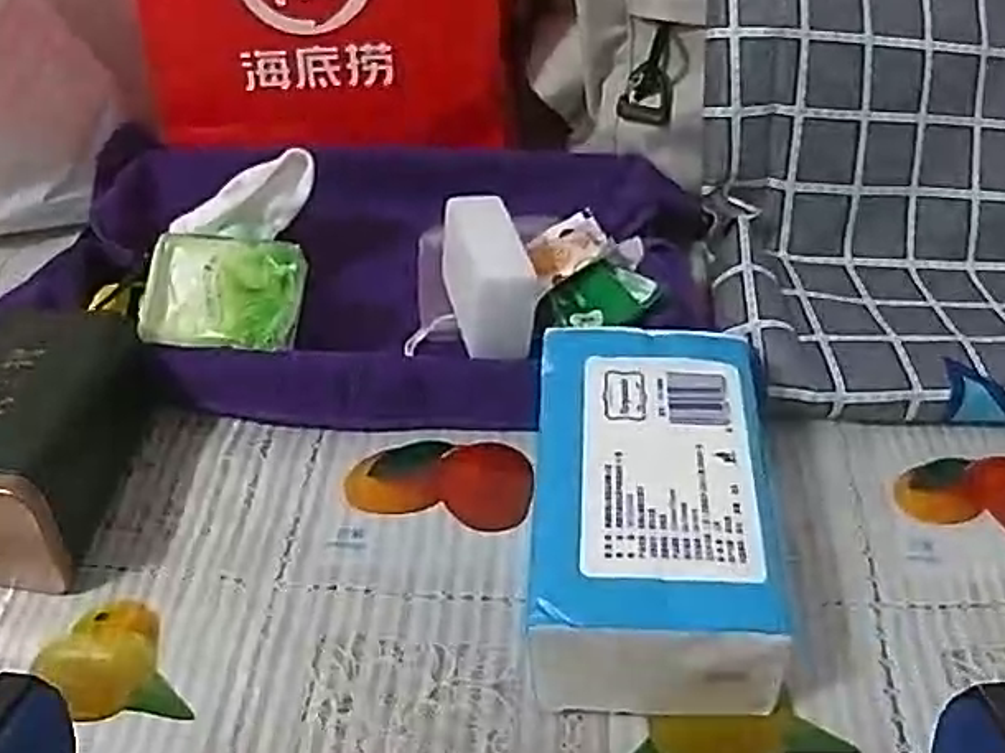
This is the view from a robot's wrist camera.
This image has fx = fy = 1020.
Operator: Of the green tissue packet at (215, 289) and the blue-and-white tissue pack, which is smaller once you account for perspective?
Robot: green tissue packet
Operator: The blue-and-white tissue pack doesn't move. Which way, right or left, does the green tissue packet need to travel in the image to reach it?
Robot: right
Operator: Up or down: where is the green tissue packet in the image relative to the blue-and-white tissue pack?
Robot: up
